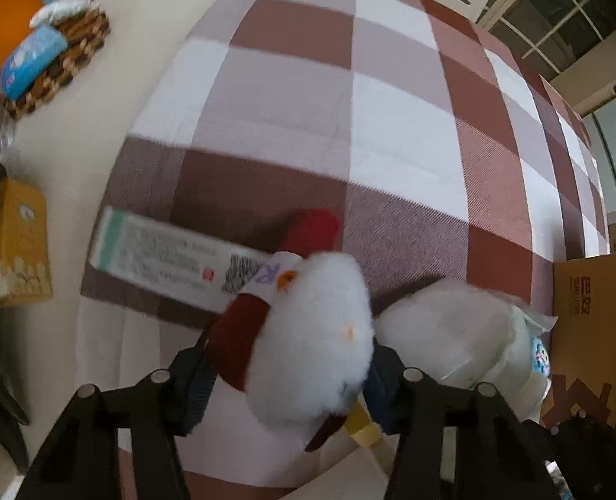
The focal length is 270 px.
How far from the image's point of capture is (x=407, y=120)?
191 mm

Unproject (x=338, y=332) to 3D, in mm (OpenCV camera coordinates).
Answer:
(10, 26, 83)

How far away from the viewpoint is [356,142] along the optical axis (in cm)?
17.8

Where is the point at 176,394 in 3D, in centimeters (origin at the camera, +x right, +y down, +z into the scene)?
(-4.1, 4.6, 6.8)

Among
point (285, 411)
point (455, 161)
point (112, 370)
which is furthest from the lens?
point (455, 161)

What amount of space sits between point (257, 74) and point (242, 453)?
0.27 meters

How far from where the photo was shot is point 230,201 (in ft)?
0.51

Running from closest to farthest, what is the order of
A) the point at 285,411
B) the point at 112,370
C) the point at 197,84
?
1. the point at 285,411
2. the point at 112,370
3. the point at 197,84

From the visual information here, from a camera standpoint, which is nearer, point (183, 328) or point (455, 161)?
point (183, 328)

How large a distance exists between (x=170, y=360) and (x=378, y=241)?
0.495 ft

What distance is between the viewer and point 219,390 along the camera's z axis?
13.9 cm

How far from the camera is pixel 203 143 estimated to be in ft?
0.51

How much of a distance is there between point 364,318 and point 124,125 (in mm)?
207

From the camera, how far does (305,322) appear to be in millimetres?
82

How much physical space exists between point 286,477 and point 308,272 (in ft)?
0.52

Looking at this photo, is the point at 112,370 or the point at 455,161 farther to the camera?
the point at 455,161

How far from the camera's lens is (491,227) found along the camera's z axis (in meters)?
0.20

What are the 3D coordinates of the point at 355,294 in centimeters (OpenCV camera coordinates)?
(1.7, 1.6, 9.3)

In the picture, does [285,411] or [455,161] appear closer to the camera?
[285,411]

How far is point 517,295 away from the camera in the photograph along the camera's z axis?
19.4 centimetres

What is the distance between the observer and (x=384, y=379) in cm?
7.9

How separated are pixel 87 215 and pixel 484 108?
1.285ft

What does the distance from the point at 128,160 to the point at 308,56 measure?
166mm
